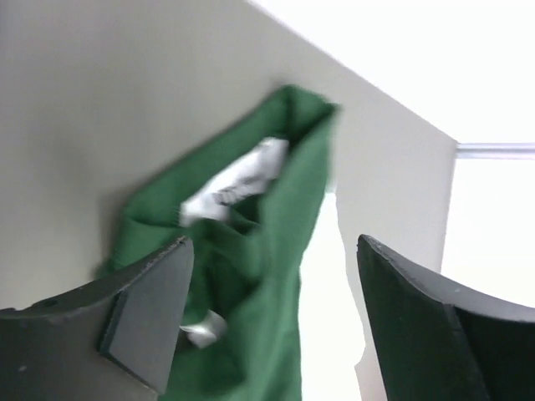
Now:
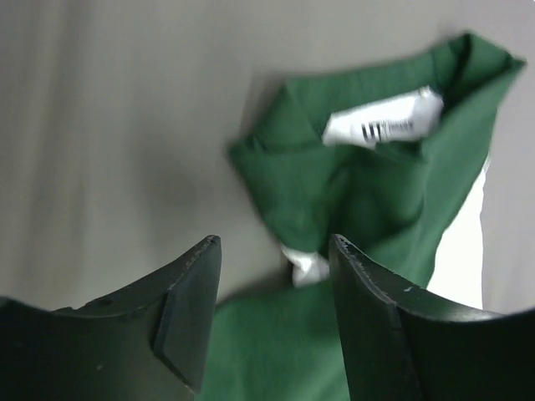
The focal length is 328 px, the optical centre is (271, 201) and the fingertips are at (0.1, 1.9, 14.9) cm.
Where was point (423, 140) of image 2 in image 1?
[263, 198]
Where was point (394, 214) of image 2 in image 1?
[245, 276]
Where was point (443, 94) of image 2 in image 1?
[285, 135]
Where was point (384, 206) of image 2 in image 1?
[237, 270]
